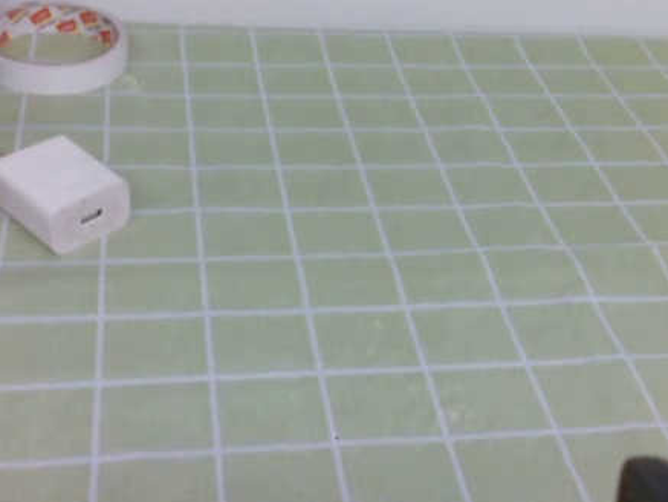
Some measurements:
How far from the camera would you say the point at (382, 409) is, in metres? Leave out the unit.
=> 0.404
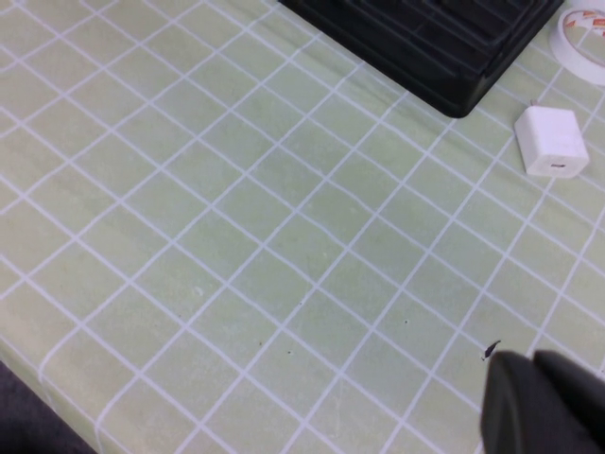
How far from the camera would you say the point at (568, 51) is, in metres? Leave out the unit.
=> 0.564
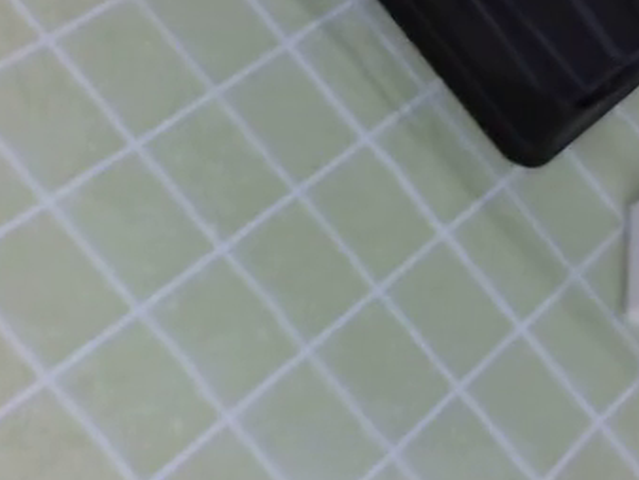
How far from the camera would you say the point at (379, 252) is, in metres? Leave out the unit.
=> 0.441
